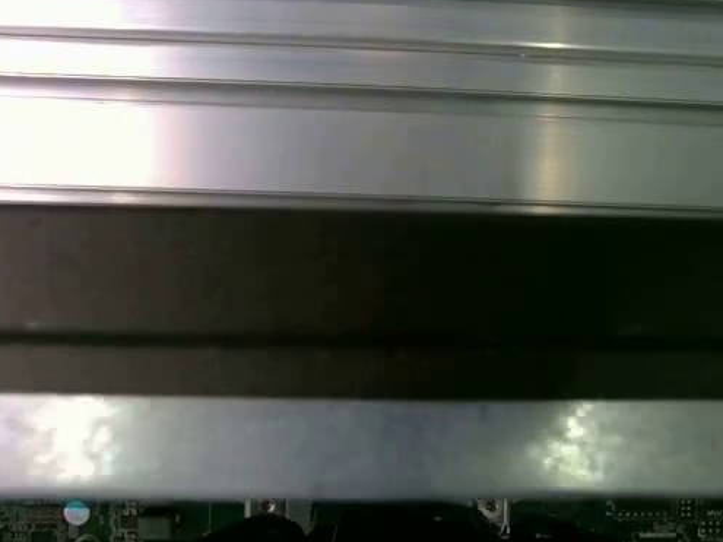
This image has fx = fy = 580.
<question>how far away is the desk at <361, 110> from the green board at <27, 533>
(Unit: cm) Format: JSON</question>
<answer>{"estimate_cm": 17.5}</answer>
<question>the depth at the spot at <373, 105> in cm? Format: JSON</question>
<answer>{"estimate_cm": 19.9}</answer>
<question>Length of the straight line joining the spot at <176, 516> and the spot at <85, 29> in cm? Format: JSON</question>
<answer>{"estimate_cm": 16.5}</answer>
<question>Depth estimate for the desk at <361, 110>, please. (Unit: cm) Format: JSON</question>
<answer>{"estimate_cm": 19.9}</answer>
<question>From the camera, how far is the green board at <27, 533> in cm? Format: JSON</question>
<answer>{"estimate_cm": 18.4}</answer>
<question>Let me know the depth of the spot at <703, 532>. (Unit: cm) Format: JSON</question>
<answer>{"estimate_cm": 19.5}</answer>
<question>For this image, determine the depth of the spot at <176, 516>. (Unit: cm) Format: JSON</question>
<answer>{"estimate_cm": 18.5}</answer>
